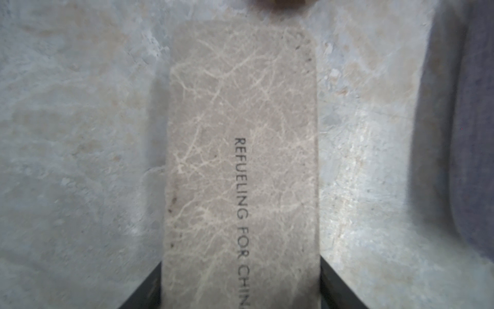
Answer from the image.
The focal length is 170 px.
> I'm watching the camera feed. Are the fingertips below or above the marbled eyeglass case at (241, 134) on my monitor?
below
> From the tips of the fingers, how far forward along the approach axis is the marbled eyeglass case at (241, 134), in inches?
0.4 inches
